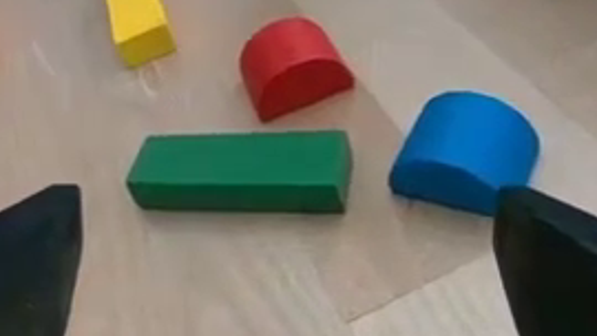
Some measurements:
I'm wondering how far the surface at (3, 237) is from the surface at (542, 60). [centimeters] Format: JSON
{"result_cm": 21.3}
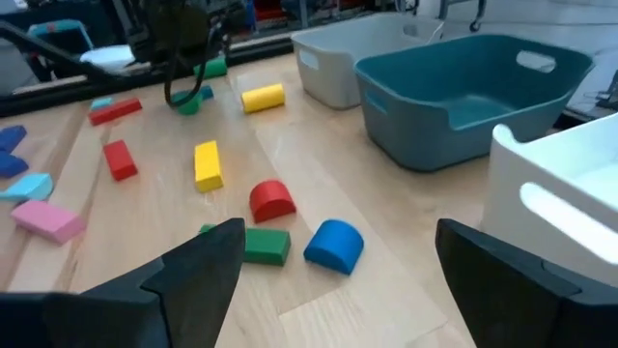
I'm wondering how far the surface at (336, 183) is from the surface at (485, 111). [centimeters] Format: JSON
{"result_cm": 22.4}
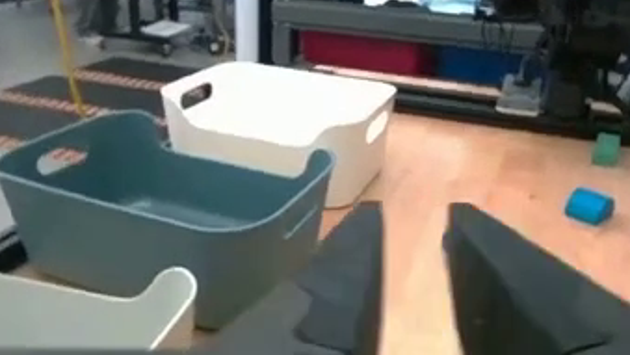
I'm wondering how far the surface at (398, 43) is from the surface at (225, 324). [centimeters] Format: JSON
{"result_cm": 223.1}
